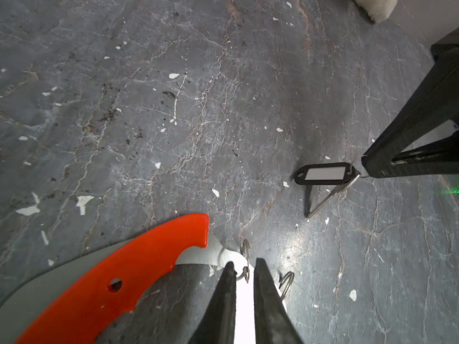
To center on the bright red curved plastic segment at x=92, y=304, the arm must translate left.
